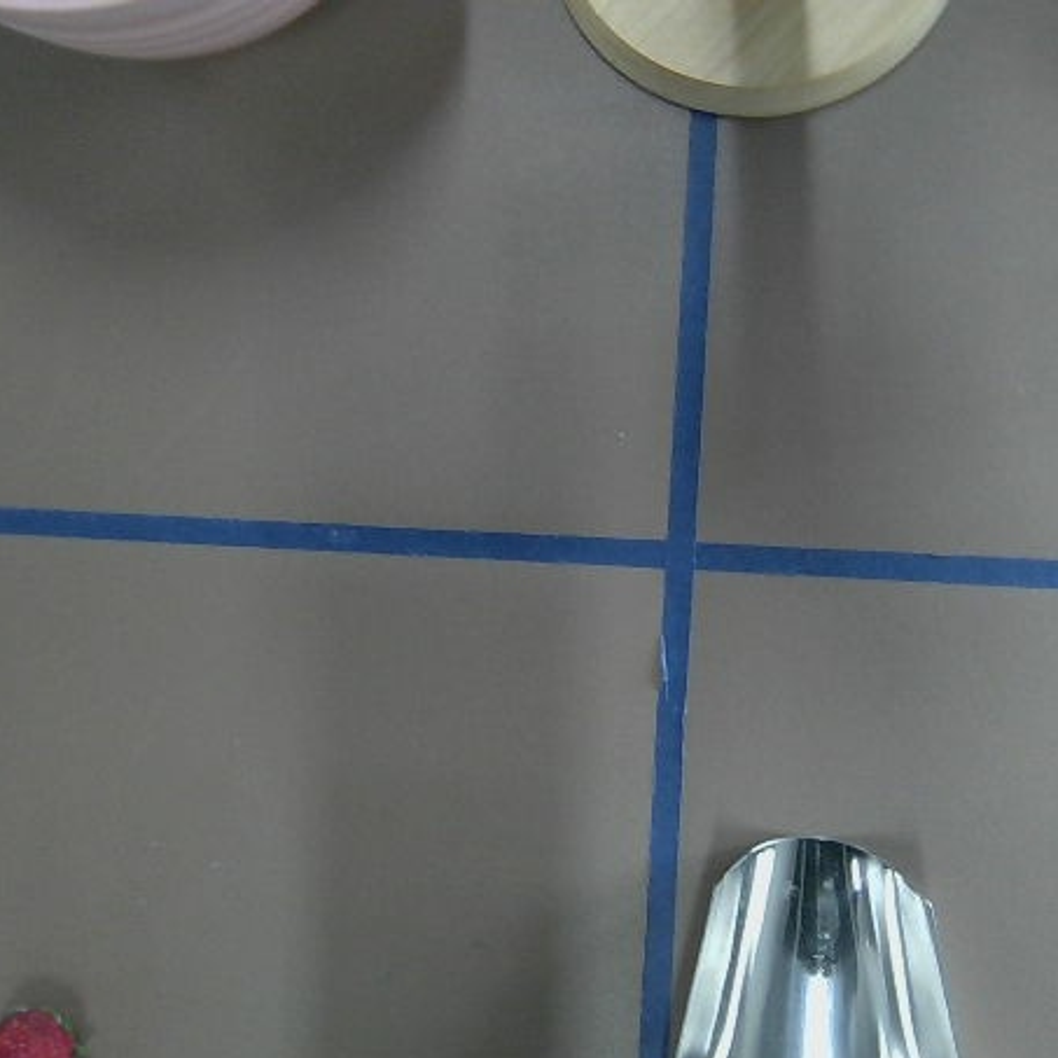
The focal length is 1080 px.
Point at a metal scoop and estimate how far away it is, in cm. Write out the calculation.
Pixel: (818, 1021)
Opposite edges: (694, 979), (942, 979)
Size in the image = 942 - 694 = 248 px
Actual size ~ 8.2 cm
Depth = focal length * actual size / size in the image = 1080 * 8.2 / 248 = 35.7 cm
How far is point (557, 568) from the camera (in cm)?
38.6
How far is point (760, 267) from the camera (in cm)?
38.9
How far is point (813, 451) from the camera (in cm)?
38.4
